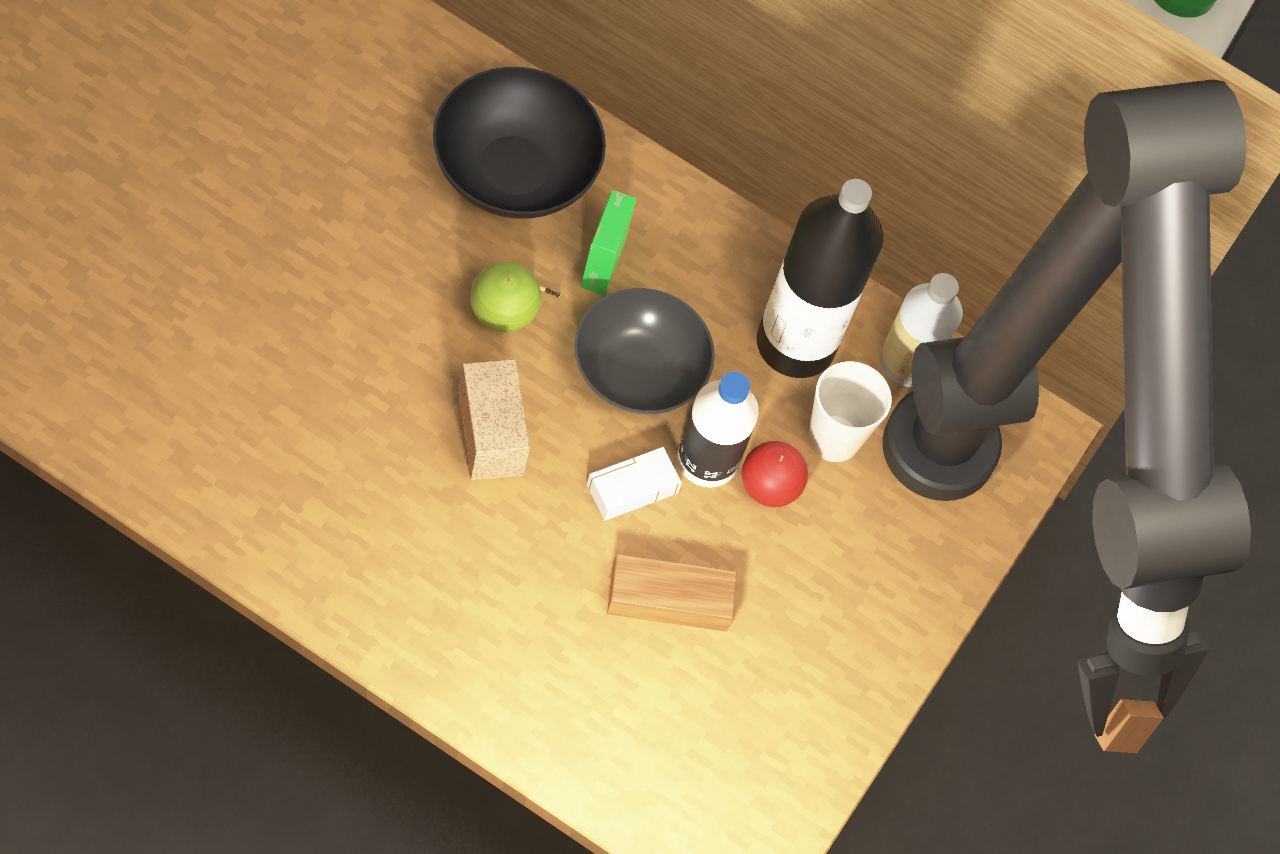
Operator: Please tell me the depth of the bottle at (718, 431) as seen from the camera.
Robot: About 273 centimeters.
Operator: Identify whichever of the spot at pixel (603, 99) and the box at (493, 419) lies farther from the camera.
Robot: The spot at pixel (603, 99).
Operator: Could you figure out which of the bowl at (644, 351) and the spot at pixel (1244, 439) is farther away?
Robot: The spot at pixel (1244, 439).
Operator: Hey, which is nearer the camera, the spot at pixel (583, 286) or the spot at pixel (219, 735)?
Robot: The spot at pixel (583, 286).
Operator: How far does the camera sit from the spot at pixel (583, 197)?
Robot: About 298 centimeters.
